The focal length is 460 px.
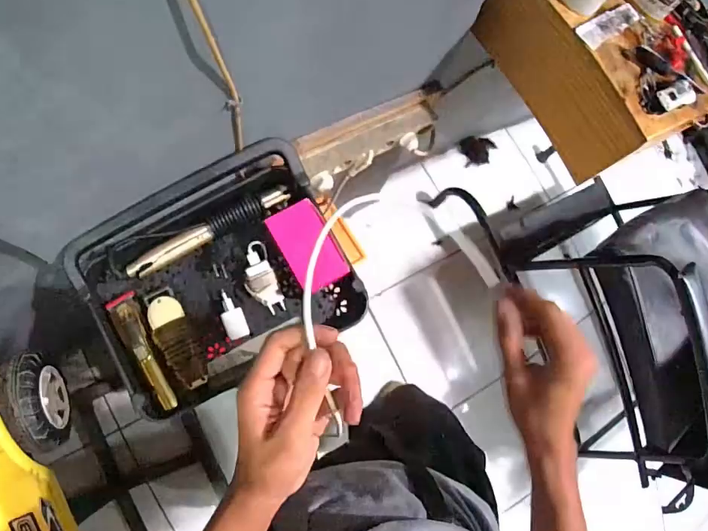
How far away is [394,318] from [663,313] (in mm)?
768

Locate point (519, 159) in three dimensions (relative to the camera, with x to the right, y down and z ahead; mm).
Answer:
(595, -383, 1540)

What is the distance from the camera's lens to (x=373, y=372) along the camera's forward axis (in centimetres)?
130.1

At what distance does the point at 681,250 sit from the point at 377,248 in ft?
2.811

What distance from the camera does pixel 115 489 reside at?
1045mm

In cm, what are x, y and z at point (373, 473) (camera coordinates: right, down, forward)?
(2.4, 19.2, 40.3)

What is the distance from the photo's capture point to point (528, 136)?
1558 millimetres

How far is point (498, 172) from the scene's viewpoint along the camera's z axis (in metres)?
1.502

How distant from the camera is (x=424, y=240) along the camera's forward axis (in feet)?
4.605

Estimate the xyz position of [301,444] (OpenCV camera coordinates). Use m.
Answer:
(-0.032, 0.118, 0.287)

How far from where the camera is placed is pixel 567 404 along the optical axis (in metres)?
0.309

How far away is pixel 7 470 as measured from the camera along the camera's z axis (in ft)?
1.301

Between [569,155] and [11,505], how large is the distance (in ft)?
2.993

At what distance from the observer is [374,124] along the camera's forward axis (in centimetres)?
75.4

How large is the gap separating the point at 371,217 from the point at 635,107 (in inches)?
36.41

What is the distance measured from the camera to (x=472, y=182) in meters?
1.476
